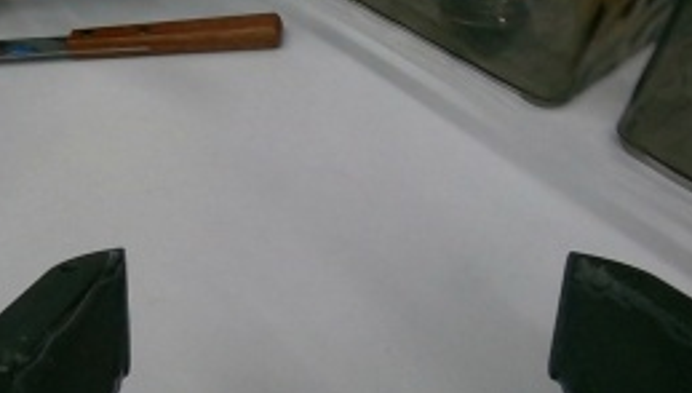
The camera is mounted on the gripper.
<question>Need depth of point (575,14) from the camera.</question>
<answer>around 20.3cm</answer>
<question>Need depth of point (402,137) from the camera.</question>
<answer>around 21.8cm</answer>
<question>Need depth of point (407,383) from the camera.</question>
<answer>around 15.5cm</answer>
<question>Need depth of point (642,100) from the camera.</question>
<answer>around 19.8cm</answer>
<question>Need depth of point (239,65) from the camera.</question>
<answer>around 25.1cm</answer>
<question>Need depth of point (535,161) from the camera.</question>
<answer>around 20.9cm</answer>
